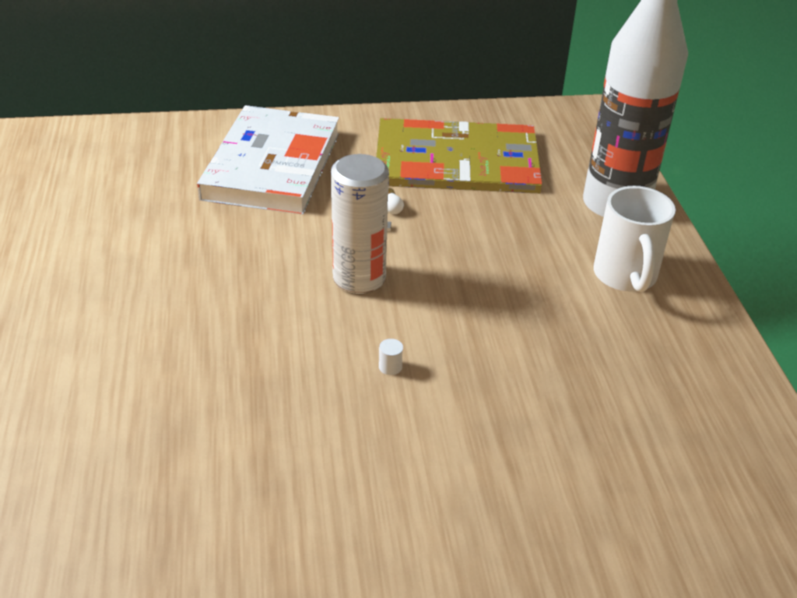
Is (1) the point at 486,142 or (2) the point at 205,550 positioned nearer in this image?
(2) the point at 205,550

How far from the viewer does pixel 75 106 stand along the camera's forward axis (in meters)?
1.443

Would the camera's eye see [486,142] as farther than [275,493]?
Yes

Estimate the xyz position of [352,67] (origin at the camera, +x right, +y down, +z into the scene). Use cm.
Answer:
(-6.9, -34.9, 146.3)

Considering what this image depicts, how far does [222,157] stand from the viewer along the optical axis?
1100mm

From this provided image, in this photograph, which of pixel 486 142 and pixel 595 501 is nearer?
pixel 595 501

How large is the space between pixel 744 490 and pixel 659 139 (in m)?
0.391

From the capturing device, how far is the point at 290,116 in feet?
3.851

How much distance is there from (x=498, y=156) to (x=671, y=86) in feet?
0.766

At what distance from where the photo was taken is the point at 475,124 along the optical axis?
3.915ft

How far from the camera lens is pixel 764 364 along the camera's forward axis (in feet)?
2.969

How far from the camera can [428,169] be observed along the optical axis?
1115 millimetres

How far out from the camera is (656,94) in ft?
3.189

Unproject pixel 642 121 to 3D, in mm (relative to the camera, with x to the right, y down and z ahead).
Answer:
(249, -181, 992)

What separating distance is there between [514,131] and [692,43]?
2.203 m

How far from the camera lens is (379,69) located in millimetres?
1472

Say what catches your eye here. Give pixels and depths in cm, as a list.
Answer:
- cap (391, 357): 86.4 cm
- can (359, 223): 90.1 cm

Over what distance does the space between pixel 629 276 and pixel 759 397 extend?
0.174 meters
